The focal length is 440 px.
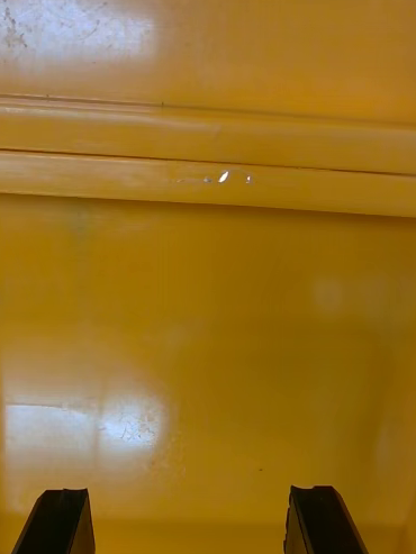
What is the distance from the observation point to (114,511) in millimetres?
292

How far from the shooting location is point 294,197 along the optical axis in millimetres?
167

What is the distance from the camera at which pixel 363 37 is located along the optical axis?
0.210 m

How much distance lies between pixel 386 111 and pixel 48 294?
0.198 meters

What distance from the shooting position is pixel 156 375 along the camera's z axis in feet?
0.856

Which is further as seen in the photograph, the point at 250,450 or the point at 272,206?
the point at 250,450

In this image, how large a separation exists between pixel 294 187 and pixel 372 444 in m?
0.200

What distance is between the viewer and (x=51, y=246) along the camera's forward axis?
9.18 inches

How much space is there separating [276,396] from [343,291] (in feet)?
0.248

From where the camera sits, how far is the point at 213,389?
26.5 cm

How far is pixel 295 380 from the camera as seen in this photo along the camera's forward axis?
0.873 feet

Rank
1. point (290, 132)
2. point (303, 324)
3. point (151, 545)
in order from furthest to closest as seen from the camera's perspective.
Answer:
point (151, 545), point (303, 324), point (290, 132)

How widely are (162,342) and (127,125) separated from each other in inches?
5.25

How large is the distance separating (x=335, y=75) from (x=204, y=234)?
0.323 feet

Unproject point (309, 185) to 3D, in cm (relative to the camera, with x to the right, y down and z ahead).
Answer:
(3.8, -3.4, 16.6)

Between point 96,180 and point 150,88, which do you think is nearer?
point 96,180

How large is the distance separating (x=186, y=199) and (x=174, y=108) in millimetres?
72

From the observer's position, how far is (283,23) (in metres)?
0.206

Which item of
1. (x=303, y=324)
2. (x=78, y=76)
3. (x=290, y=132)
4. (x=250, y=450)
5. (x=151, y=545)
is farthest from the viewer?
(x=151, y=545)

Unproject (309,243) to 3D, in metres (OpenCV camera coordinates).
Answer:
(0.054, -0.018, 0.240)

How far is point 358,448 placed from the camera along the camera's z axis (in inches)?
11.22

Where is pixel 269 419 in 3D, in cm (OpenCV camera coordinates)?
(3.8, 8.9, 27.4)

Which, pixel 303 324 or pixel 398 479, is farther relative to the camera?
pixel 398 479
